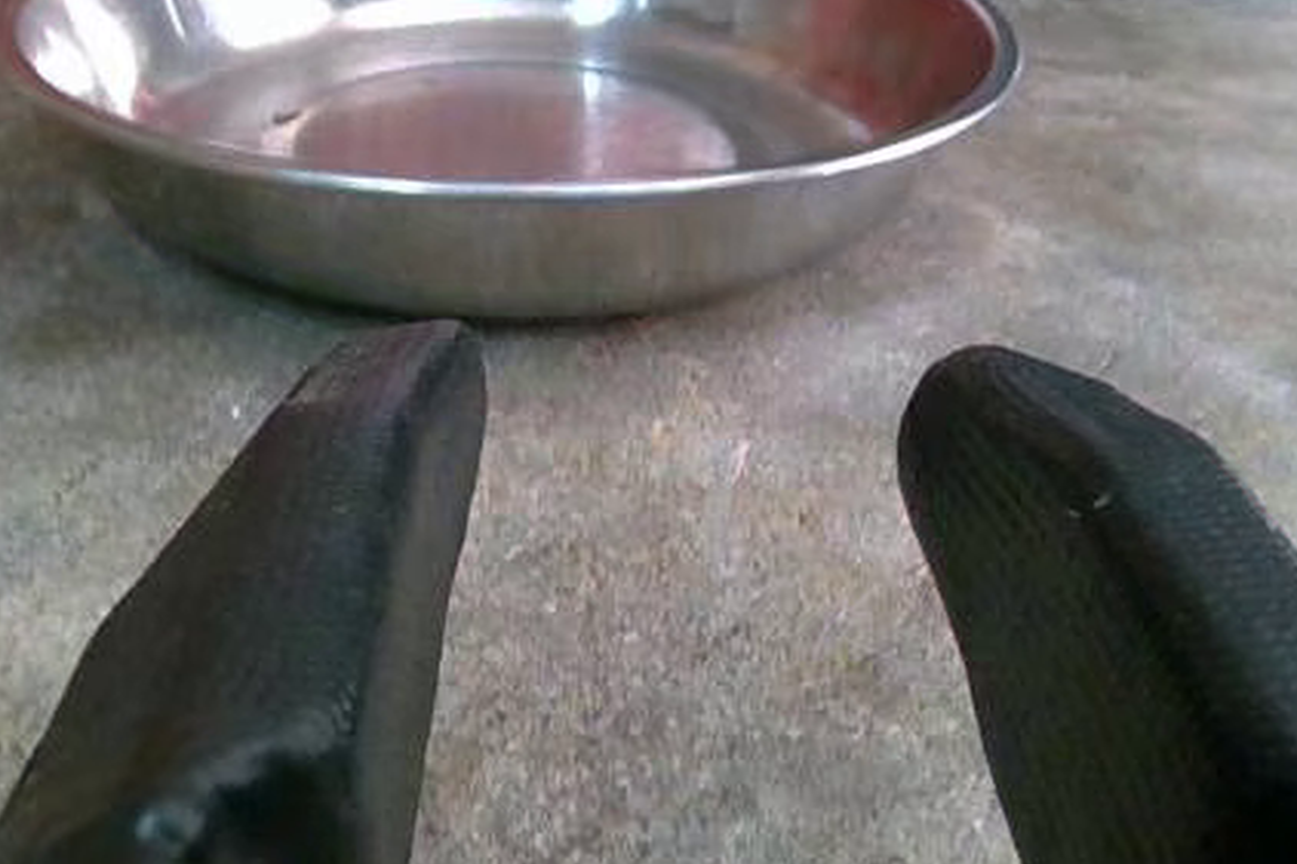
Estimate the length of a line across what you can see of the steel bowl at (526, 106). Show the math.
Real size ≈ 12.9 cm
Edges: (38, 106), (994, 106)
Size in pixels = 994 − 38 = 956 px
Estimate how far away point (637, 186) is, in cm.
14.8
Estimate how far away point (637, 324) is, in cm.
18.0
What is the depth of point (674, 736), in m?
0.115
